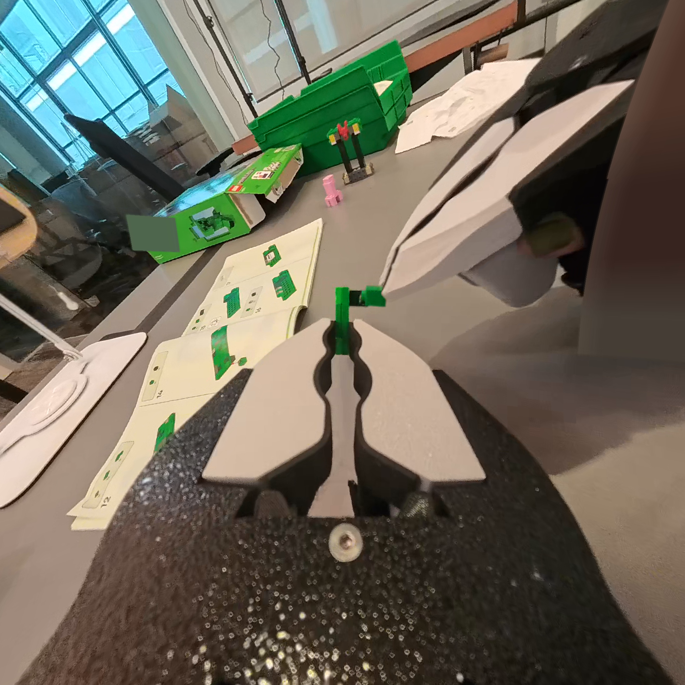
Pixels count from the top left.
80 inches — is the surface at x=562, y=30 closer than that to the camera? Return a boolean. false
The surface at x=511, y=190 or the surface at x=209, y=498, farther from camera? the surface at x=511, y=190
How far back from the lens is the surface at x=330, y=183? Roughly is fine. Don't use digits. seventeen inches
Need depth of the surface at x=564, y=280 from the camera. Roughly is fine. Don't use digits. five inches
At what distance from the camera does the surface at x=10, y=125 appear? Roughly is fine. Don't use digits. one hundred fifty-three inches
